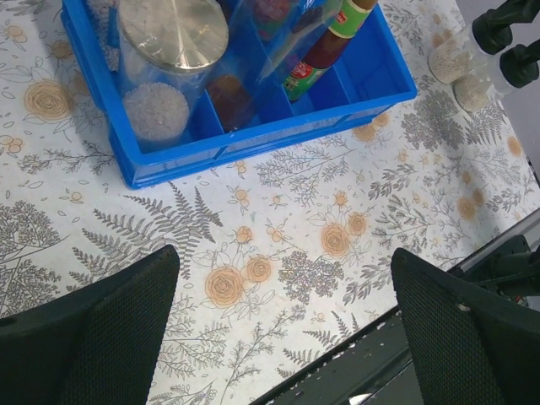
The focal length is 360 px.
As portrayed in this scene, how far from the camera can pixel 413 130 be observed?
543mm

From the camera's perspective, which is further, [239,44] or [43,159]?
[43,159]

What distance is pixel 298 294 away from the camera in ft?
1.304

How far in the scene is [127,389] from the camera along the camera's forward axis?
4.04 inches

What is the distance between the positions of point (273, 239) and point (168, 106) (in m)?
0.186

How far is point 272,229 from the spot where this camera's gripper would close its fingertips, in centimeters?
25.6

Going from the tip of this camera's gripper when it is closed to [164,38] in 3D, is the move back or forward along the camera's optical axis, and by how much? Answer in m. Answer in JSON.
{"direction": "forward", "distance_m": 0.077}

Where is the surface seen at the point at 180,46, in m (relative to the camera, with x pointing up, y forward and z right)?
(0.097, 0.229, -0.056)

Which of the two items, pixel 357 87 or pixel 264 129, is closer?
pixel 264 129

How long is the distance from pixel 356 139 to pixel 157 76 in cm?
31.6

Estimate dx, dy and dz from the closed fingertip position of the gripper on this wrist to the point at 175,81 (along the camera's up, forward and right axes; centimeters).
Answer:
(10.0, 9.5, -6.9)

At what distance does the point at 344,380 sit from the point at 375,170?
0.875 feet

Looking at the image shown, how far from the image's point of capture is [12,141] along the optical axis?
32.3cm

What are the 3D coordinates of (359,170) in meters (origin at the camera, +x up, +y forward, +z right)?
(0.042, 0.478, 0.119)

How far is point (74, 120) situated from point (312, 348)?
0.330 meters

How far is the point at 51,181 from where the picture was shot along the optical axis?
32.7 cm

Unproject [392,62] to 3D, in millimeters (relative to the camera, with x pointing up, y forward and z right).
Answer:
(174, 442, 153)

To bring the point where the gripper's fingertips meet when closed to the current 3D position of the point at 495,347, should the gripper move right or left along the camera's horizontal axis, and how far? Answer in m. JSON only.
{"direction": "right", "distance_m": 0.040}

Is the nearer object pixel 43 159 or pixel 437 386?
pixel 437 386

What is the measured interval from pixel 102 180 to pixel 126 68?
13.1 cm

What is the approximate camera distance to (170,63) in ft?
0.741

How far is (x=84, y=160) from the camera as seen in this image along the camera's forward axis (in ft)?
1.124

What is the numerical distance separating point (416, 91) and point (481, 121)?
0.277 meters

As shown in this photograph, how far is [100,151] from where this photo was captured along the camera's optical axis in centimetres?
35.0

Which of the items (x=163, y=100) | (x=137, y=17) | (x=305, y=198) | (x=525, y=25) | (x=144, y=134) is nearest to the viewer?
(x=137, y=17)

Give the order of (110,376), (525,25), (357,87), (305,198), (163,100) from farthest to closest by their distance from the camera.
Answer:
1. (525,25)
2. (357,87)
3. (305,198)
4. (163,100)
5. (110,376)

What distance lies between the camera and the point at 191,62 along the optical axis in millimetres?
231
